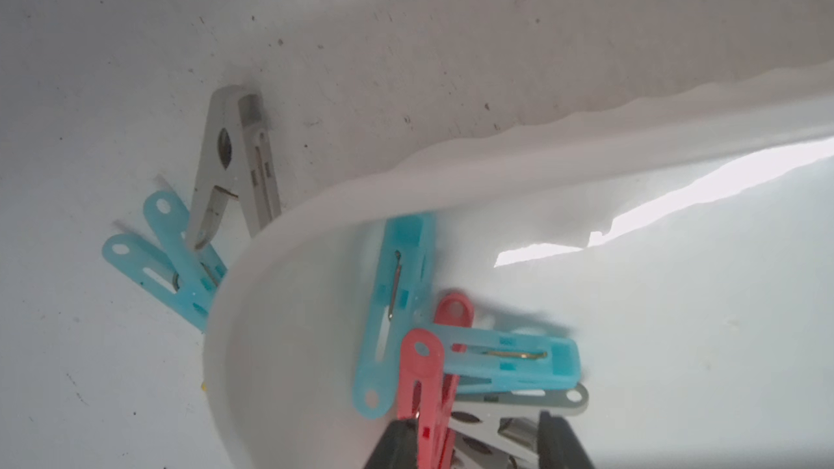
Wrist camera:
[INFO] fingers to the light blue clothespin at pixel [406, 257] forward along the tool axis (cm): 4.3
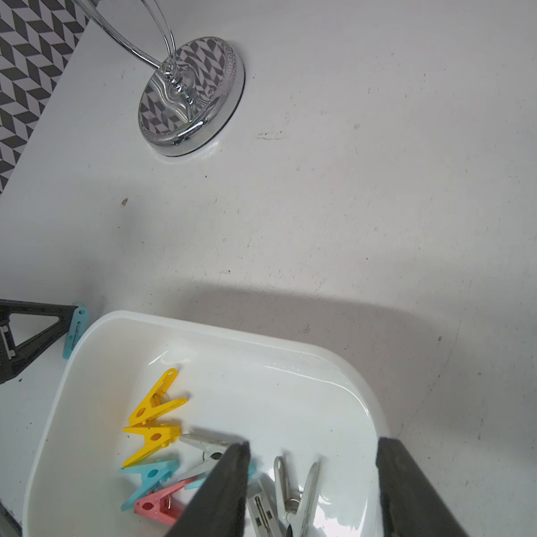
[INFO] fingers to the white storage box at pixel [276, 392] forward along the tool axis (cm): 10.3
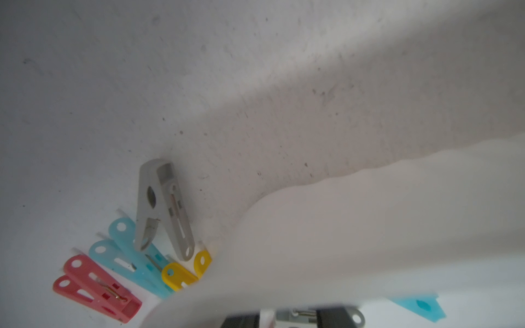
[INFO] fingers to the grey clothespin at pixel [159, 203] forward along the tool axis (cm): 1.6
